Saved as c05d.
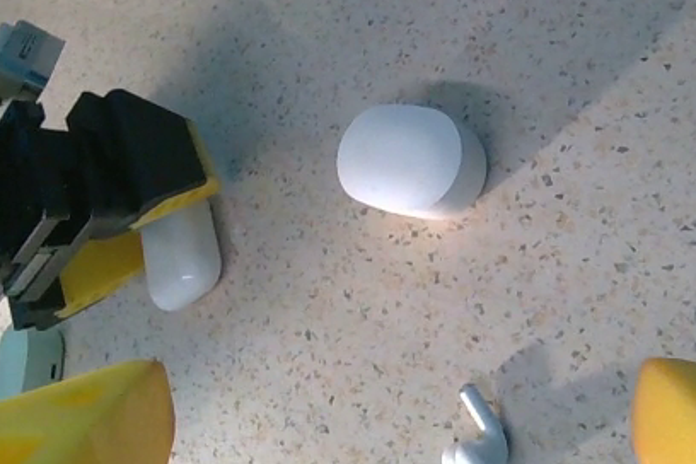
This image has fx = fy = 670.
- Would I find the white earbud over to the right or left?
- right
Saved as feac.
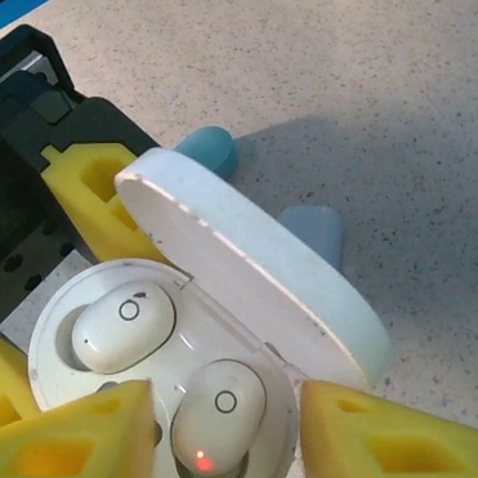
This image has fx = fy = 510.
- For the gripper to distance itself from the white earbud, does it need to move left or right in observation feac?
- right
